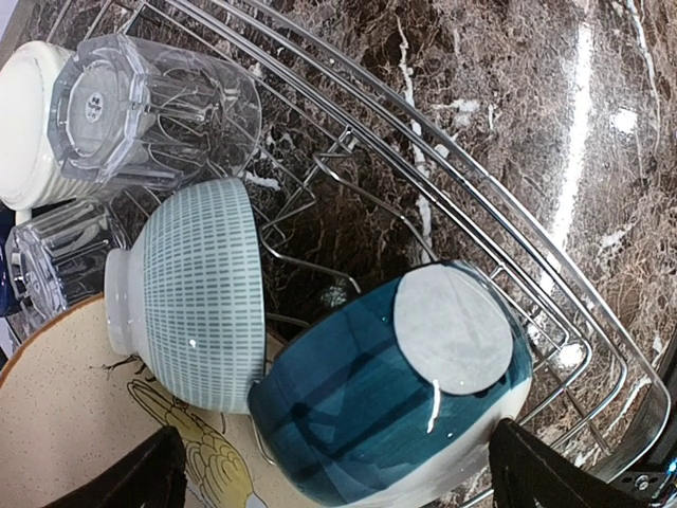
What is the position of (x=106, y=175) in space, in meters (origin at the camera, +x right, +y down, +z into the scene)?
(-0.092, -0.033, 0.127)

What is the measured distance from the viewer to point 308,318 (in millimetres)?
240

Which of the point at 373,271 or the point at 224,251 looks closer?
the point at 224,251

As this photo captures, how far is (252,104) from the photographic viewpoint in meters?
0.203

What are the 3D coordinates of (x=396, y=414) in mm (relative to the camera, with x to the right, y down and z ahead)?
(17, 40, 85)

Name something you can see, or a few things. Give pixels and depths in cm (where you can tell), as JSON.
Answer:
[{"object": "cream leaf-patterned plate", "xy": [75, 423], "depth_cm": 13.0}, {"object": "pale-teal bowl", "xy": [196, 303], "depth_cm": 12.1}, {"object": "clear ribbed glass", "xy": [159, 112]}, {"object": "dark blue mug", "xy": [390, 392], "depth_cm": 8.7}]

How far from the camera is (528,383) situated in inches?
3.87

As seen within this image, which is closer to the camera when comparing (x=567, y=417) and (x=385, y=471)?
(x=385, y=471)

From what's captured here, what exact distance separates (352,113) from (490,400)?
0.175 m

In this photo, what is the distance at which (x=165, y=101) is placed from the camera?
129mm

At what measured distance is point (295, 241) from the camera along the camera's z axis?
23.1cm

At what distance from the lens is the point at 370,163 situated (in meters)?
0.210

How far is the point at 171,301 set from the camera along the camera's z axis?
123 mm

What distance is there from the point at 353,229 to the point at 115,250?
0.445ft

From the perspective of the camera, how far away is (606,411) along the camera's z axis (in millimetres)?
197

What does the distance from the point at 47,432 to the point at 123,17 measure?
1.031 feet

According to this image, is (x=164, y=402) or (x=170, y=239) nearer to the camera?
(x=170, y=239)

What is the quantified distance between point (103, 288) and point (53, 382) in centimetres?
5.9
